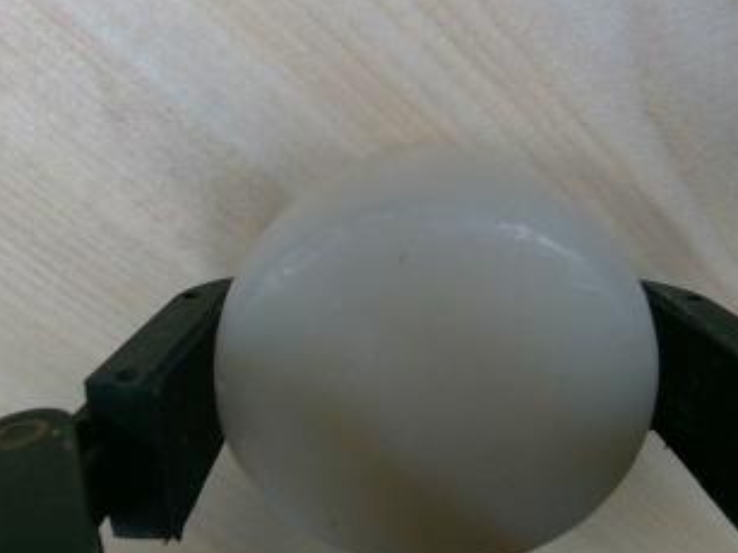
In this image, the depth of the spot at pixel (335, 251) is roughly 6.5cm.
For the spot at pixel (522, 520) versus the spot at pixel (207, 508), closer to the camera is the spot at pixel (522, 520).
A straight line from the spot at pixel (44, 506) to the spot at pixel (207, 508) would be 8.4cm long.
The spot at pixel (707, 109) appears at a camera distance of 9.0cm.
